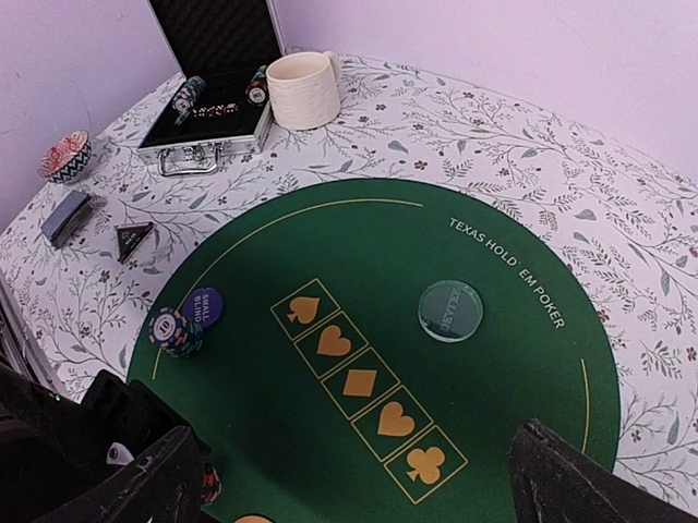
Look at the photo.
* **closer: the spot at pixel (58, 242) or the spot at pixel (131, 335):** the spot at pixel (131, 335)
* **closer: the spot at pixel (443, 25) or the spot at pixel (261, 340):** the spot at pixel (261, 340)
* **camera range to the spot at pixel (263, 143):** 19.6 inches
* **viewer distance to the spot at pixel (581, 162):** 17.1 inches
